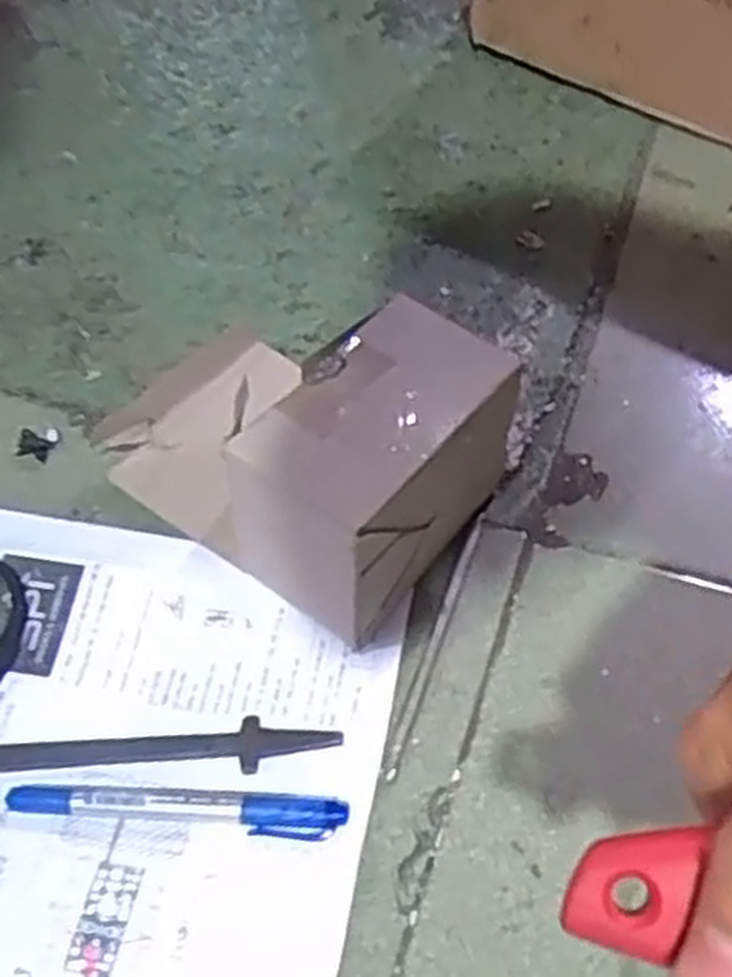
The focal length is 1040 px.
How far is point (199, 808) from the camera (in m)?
0.395
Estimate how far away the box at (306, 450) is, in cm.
46.1
